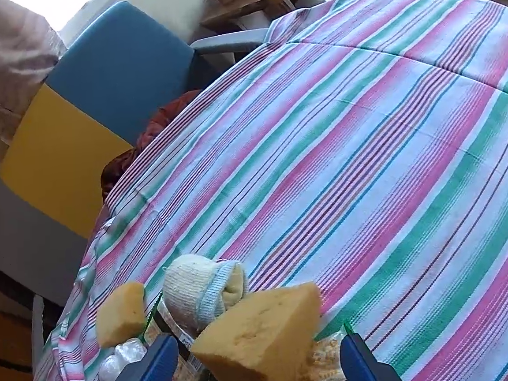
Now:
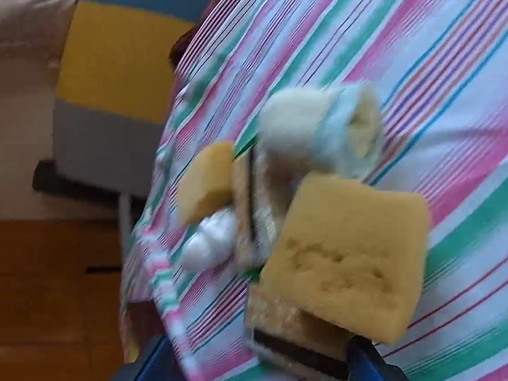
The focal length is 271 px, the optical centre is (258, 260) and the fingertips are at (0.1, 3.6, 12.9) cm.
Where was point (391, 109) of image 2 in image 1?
[256, 277]
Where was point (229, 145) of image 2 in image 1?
[140, 286]
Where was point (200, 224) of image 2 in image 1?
[115, 349]
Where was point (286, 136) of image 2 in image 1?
[180, 298]
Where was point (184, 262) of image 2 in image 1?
[99, 376]
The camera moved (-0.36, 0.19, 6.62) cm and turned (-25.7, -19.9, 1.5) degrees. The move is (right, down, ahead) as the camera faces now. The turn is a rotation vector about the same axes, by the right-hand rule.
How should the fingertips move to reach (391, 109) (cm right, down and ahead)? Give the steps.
In image 1: (256, 277)
Lens distortion: too large to triangulate
Estimated depth ≈ 11.5 cm
Right of the camera ≈ 7.1 cm
Down from the camera ≈ -8.1 cm
From the fingertips = (right, down, depth) - fingertips = (7.1, -8.1, 11.5) - (0.1, 3.6, 12.9) = (7.0, -11.7, -1.4) cm
Between the fingers? no
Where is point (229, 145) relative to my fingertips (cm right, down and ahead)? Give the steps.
In image 1: (140, 286)
Lens distortion: too large to triangulate
Estimated depth ≈ 23.1 cm
Right of the camera ≈ -2.7 cm
Down from the camera ≈ -10.5 cm
From the fingertips = (right, down, depth) - fingertips = (-2.7, -10.5, 23.1) - (0.1, 3.6, 12.9) = (-2.8, -14.1, 10.2) cm
Between the fingers? no
